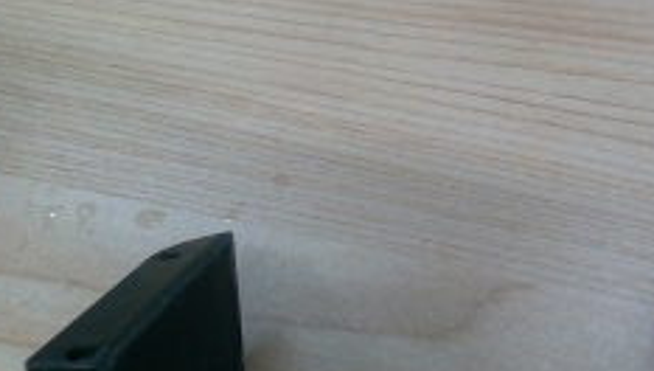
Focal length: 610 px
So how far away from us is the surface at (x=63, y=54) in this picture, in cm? 14.9 centimeters.
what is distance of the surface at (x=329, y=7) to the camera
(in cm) 14.7 centimeters.
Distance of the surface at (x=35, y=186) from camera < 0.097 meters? Nope.
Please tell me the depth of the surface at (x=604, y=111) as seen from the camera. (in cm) 12.1 centimeters.
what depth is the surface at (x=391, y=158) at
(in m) 0.122 meters.
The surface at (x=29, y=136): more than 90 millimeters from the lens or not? Yep.
